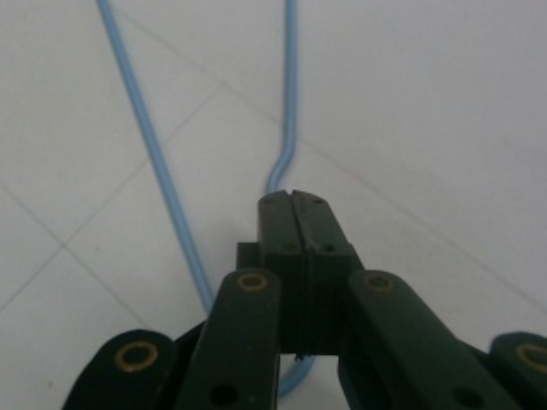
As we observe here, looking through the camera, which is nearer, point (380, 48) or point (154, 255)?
point (154, 255)

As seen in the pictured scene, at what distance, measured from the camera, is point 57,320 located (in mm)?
130

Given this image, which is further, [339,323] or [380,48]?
[380,48]

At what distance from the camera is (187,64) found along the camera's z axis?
0.16 m

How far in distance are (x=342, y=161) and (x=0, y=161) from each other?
0.465ft

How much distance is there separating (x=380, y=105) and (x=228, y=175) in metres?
0.07

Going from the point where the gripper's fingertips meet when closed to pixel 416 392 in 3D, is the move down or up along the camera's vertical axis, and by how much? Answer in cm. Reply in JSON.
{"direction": "down", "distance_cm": 1.7}

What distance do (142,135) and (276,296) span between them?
4.46 inches

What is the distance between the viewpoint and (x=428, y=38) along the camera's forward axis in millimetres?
168

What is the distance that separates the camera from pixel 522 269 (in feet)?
0.45

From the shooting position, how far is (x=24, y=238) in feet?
0.46

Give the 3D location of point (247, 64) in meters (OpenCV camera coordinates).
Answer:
(-0.012, -0.062, 0.164)

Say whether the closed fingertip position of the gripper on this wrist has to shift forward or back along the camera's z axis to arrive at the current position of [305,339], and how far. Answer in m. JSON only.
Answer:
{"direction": "back", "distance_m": 0.038}

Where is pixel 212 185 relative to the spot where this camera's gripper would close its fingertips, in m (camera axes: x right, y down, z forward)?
(-0.028, -0.014, 0.034)

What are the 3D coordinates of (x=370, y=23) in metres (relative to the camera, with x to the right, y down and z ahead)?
(0.044, -0.083, 0.171)

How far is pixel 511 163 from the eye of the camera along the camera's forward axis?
0.493 feet

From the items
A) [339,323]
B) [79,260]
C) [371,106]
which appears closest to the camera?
[339,323]

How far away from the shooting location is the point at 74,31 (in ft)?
0.56

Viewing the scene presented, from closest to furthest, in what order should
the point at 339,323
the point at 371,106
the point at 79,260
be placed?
the point at 339,323 < the point at 79,260 < the point at 371,106

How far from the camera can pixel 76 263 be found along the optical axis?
0.14 metres

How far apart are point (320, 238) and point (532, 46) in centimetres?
15.7

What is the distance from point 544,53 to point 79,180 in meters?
0.20

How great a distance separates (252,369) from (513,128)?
155 mm

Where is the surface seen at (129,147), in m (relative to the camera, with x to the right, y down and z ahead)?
(-0.060, -0.024, 0.151)

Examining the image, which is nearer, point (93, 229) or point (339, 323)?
point (339, 323)

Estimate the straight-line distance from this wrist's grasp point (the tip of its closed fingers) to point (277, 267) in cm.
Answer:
3.9

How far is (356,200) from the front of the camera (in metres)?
0.14
